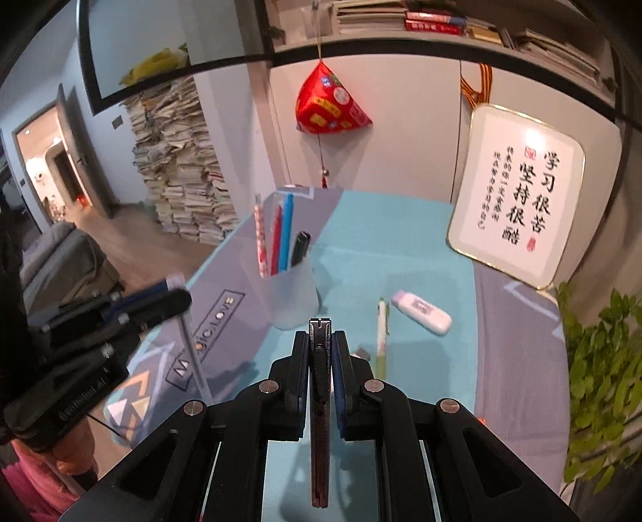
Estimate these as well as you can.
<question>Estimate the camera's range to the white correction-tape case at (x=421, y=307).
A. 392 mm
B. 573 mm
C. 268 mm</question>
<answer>C</answer>
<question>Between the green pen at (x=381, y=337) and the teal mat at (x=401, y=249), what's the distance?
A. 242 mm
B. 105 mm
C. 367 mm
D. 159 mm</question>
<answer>D</answer>
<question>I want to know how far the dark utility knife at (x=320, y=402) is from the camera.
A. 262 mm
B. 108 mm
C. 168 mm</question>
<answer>B</answer>
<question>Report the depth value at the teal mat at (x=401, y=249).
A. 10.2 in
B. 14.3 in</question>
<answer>B</answer>
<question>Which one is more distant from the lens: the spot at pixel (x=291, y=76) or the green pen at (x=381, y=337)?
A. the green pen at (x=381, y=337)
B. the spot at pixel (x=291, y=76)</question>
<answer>B</answer>
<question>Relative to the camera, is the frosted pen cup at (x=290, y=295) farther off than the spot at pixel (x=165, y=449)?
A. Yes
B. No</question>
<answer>A</answer>
